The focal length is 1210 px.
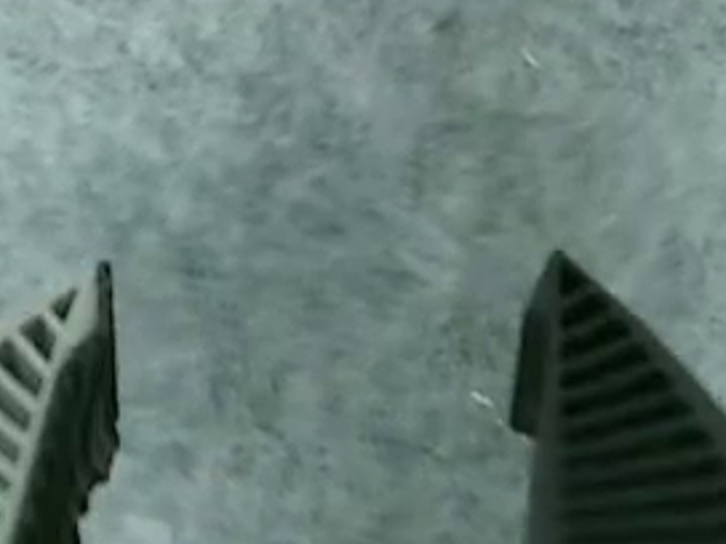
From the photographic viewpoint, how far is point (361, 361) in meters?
0.16

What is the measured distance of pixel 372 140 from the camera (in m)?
0.16

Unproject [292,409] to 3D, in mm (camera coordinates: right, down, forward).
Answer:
(-9, 18, 159)

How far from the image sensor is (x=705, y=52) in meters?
0.18

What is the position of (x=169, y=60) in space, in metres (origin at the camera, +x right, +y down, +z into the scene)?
(-0.025, -0.027, 0.155)

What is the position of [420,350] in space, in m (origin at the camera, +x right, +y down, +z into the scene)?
(0.007, 0.010, 0.164)

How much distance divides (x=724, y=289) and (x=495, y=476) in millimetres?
42

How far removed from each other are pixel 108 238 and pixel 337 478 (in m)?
0.04

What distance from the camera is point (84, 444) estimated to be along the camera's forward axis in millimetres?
114

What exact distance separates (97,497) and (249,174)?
4.5 centimetres

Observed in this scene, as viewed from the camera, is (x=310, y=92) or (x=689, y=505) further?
(x=310, y=92)

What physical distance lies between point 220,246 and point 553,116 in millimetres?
50

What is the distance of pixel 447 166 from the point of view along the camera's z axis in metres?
0.17

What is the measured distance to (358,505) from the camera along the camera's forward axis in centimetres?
16.1

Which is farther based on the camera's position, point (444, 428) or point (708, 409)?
point (444, 428)

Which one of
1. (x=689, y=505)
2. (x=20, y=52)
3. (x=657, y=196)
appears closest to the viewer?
(x=689, y=505)

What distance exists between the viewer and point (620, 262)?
0.17m

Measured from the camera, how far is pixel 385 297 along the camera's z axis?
0.16 m

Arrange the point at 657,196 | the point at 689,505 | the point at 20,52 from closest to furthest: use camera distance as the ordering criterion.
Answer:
the point at 689,505 < the point at 20,52 < the point at 657,196

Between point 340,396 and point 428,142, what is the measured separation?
0.04 meters

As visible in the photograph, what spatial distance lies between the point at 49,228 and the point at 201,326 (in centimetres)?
2.3

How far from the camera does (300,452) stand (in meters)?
0.16
